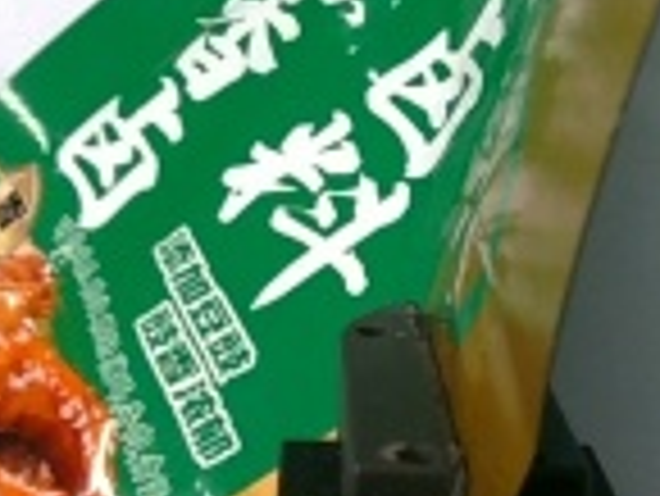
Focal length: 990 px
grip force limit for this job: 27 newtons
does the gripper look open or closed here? it's hard to tell, since only part of the dark gripper shows next to the packet.
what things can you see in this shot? a green food packet with white chinese writing, dark gripper parts
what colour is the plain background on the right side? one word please grey
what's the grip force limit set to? 27 newtons
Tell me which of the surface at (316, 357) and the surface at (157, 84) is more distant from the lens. The surface at (157, 84)
